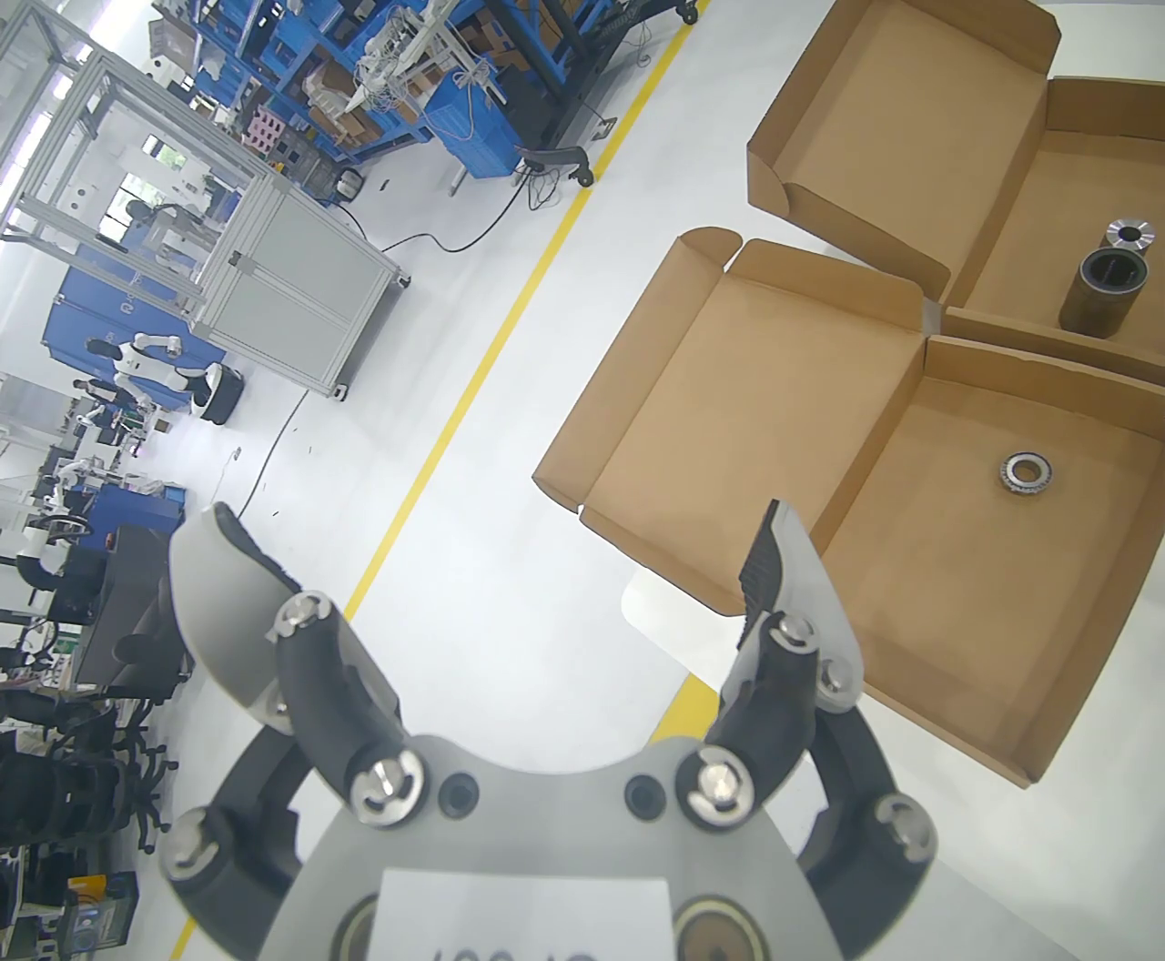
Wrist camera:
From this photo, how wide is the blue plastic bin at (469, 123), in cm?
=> 51.4cm.
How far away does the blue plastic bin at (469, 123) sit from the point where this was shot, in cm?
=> 205.9cm.
